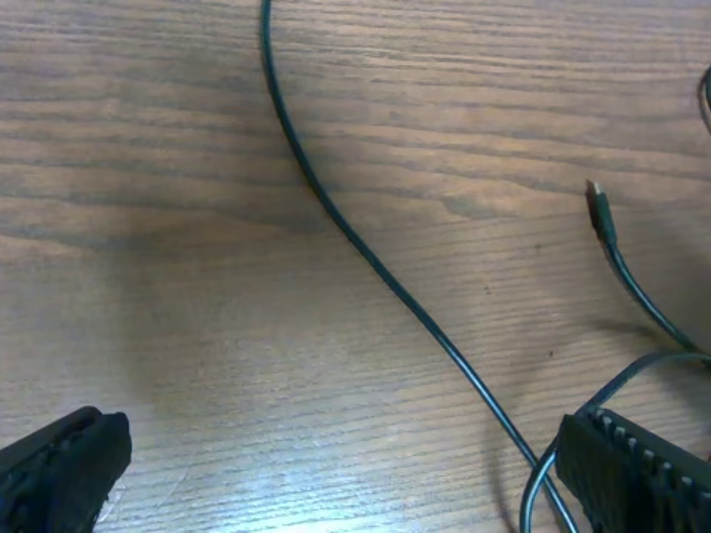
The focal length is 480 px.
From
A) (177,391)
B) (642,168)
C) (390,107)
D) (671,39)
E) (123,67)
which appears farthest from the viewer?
(671,39)

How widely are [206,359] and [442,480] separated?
11.7cm

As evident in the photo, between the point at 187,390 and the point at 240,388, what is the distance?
2.2 cm

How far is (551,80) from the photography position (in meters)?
0.274

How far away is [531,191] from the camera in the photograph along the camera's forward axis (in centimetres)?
25.6

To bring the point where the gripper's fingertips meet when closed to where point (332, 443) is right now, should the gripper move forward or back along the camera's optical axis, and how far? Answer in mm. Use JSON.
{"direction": "forward", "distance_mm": 111}

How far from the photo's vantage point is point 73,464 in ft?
0.242

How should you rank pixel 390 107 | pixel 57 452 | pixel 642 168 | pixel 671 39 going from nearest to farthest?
1. pixel 57 452
2. pixel 390 107
3. pixel 642 168
4. pixel 671 39

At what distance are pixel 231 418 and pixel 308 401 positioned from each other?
3.3 centimetres

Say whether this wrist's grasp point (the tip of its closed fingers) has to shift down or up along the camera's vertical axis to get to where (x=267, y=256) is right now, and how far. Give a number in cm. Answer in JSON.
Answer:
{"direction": "up", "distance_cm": 3.8}

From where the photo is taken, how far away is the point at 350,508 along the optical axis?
203mm

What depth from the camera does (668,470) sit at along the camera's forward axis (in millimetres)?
69

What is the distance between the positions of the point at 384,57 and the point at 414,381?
0.165 meters

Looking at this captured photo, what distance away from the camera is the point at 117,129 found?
8.32 inches

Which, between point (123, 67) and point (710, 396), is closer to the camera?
point (123, 67)

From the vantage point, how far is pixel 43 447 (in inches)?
2.84

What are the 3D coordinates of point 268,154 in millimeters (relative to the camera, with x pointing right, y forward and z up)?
(-41, 226, 53)

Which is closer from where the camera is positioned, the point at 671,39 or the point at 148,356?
the point at 148,356

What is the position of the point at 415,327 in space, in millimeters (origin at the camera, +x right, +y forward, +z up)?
(28, 225, -29)

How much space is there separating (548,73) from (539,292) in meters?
0.128

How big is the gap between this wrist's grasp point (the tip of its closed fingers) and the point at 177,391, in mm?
124

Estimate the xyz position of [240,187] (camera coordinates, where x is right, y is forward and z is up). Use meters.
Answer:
(-0.053, 0.219, 0.036)

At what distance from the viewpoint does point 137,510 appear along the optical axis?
0.604 ft

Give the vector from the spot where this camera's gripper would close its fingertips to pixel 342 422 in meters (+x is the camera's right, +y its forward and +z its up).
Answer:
(-0.003, 0.114, -0.034)

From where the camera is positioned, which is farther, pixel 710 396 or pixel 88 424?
pixel 710 396

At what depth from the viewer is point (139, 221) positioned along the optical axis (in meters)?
0.206

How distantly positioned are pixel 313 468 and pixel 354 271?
8.8 centimetres
